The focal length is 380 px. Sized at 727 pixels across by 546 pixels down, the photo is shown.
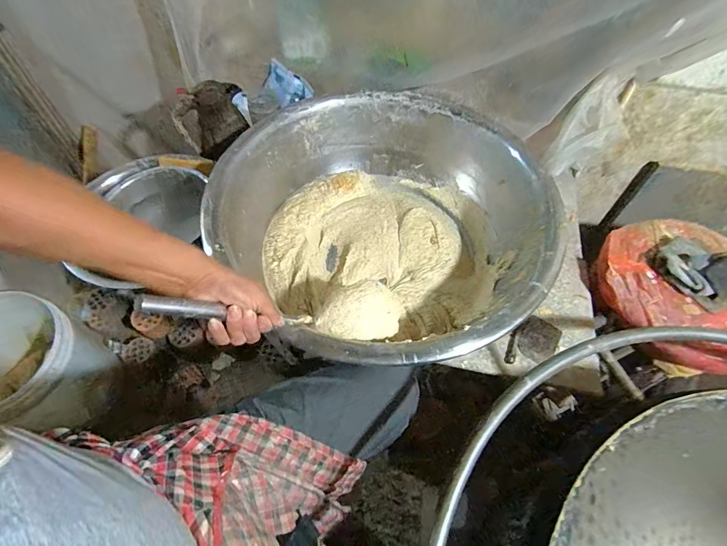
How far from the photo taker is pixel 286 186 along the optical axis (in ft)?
2.708

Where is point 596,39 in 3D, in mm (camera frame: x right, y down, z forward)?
(411, -412, 665)

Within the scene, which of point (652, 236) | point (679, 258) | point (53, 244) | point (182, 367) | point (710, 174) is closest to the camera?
point (53, 244)

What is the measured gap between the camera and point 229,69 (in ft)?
2.962

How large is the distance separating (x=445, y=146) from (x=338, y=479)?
681 millimetres

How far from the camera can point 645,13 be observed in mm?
624

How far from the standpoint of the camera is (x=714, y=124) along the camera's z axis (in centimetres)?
77.9

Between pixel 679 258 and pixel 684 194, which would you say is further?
pixel 684 194

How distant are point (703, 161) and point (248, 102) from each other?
1064mm

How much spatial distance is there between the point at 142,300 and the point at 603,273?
784mm

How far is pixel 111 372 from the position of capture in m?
1.204

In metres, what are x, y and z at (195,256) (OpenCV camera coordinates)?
(-0.177, -0.018, 0.397)

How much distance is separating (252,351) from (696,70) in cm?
135.1

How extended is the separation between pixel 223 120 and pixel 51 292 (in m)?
1.133

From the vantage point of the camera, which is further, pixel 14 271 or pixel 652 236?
pixel 14 271

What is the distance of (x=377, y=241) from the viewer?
2.596 feet

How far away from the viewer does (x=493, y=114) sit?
0.813 m

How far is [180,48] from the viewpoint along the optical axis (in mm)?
878

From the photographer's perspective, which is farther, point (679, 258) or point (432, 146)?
point (432, 146)

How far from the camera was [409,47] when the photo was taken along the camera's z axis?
2.531ft

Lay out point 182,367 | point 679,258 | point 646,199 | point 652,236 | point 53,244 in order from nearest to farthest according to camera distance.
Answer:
point 53,244 → point 679,258 → point 652,236 → point 646,199 → point 182,367

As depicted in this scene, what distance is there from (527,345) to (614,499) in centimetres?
33.7

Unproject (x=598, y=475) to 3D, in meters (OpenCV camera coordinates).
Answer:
(0.246, 0.212, 0.396)
